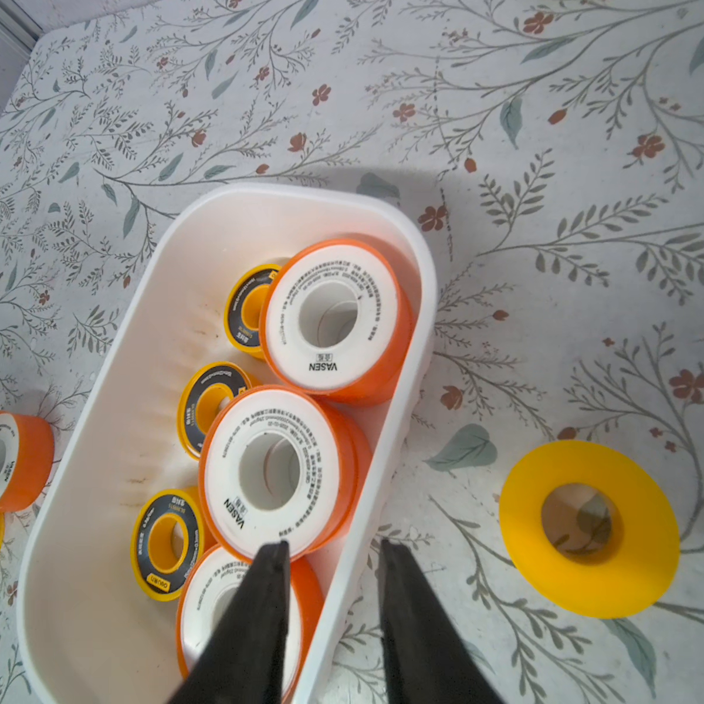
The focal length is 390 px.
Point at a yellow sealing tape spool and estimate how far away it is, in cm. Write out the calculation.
Position in the image: (612, 582)
Edge pixels: (533, 586), (645, 473)
Size in pixels = √((645 - 533)² + (586 - 473)²) = 159 px
Real size ≈ 5.7 cm
Depth = focal length × real size / size in pixels = 390 × 5.7 / 159 = 14.0 cm
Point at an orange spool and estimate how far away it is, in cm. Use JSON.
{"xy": [10, 448], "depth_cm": 29.8}
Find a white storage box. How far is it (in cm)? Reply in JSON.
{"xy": [96, 632], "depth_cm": 20.5}
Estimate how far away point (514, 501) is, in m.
0.16
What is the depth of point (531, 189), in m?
0.22
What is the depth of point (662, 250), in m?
0.18
